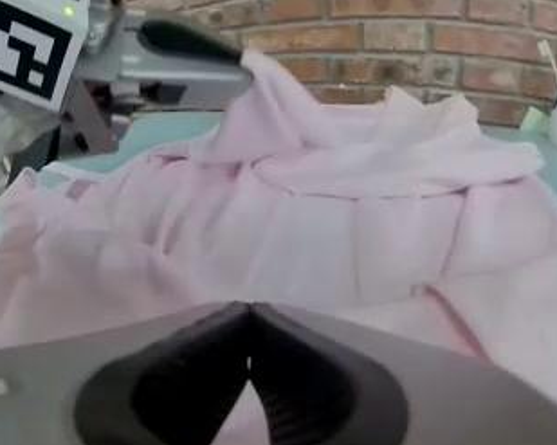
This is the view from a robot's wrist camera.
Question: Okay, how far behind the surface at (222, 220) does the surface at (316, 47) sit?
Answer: 18.8 cm

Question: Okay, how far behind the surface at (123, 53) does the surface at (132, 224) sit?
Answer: 11.0 cm

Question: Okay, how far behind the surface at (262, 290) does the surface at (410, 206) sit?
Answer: 5.7 cm

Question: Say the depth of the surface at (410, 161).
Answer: 30.1 cm

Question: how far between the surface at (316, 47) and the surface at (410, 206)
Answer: 36.3 cm

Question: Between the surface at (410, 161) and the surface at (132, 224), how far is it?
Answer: 31.1 cm

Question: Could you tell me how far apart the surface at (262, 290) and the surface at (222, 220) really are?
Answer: 8.5 cm

